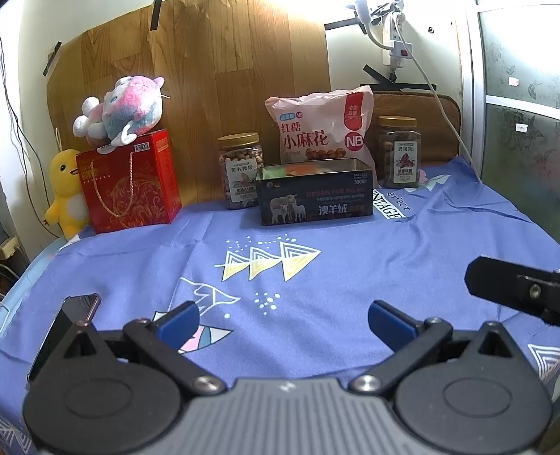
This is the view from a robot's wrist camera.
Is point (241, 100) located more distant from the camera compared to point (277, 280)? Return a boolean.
True
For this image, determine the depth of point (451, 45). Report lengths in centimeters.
50.4 centimeters.
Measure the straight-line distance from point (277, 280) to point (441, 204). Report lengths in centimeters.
34.0 centimeters.
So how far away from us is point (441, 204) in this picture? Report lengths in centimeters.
43.2 centimeters.
